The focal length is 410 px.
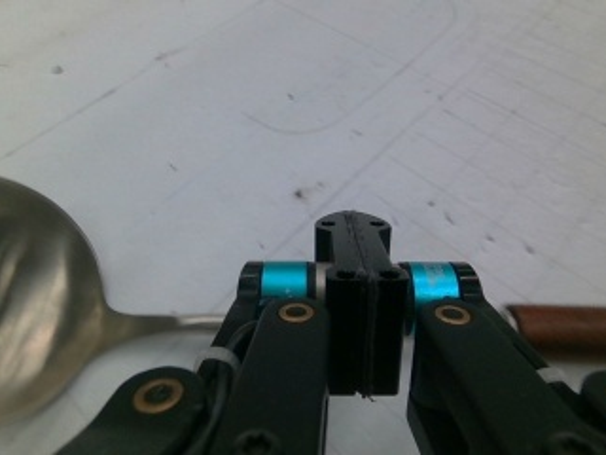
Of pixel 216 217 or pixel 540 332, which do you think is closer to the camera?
pixel 540 332

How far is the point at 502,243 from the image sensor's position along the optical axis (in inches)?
5.84

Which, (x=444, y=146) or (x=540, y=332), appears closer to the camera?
(x=540, y=332)

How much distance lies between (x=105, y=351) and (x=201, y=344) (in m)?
0.029

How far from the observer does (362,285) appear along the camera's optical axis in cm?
7.3

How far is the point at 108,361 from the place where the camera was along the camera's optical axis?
0.413 feet

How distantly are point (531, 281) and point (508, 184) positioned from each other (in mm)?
42

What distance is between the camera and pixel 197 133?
185 mm

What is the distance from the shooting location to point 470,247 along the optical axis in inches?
5.83

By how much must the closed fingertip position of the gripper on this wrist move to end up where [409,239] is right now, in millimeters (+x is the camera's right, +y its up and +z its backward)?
(28, 2, -38)

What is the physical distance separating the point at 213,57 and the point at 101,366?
0.160 meters

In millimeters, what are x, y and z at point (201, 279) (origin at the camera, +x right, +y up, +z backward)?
(-36, -19, -146)

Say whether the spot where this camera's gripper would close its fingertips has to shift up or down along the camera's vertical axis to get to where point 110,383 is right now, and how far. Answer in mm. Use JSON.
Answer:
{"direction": "down", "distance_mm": 40}

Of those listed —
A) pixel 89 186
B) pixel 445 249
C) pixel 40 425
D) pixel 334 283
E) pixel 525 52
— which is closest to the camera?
pixel 334 283

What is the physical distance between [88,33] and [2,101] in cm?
6.2

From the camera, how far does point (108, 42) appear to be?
0.740 feet

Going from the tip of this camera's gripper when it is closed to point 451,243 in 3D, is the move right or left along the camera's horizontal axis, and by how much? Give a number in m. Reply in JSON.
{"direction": "right", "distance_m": 0.043}

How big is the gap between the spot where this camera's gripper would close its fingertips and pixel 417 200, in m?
0.061

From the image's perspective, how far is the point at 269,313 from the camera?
2.62 inches

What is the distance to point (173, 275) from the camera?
0.483ft

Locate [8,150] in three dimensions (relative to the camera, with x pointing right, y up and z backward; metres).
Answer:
(-0.132, 0.034, -0.184)

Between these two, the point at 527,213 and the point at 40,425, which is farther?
the point at 527,213

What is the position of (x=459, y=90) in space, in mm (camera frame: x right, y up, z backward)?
(74, 65, -194)

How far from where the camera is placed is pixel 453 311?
0.069m

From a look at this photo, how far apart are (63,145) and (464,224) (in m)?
0.175

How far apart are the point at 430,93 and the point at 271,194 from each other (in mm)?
93

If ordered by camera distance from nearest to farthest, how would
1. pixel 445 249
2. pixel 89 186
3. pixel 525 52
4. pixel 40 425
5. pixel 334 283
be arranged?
pixel 334 283, pixel 40 425, pixel 445 249, pixel 89 186, pixel 525 52
